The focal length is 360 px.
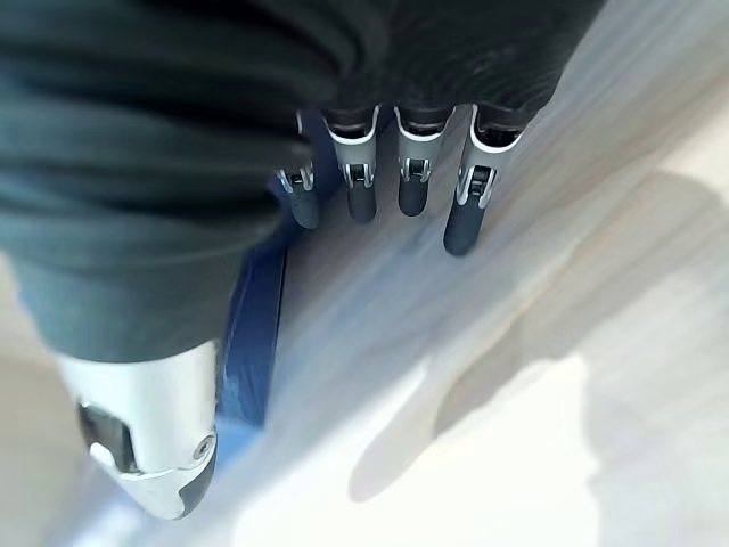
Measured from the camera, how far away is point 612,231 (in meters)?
0.12

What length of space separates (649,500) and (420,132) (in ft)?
0.44

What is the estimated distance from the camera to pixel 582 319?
11.6 cm

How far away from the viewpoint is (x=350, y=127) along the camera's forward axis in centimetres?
13.2

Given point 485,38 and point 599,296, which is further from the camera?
point 599,296

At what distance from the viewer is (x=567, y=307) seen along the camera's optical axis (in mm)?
121

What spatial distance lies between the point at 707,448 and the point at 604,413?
0.02 metres

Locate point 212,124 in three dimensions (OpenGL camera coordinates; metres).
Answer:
(-0.020, 0.025, -0.053)

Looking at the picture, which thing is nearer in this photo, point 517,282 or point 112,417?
point 112,417

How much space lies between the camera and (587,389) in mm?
107

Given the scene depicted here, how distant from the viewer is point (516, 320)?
13.2 cm

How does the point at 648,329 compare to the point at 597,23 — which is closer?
the point at 648,329

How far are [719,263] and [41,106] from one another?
0.15 meters

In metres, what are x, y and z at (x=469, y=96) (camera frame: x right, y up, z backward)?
(0.028, 0.045, -0.082)

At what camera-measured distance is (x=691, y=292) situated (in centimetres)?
10.0

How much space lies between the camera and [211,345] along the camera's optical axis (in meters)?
0.08

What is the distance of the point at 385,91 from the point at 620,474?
113 mm
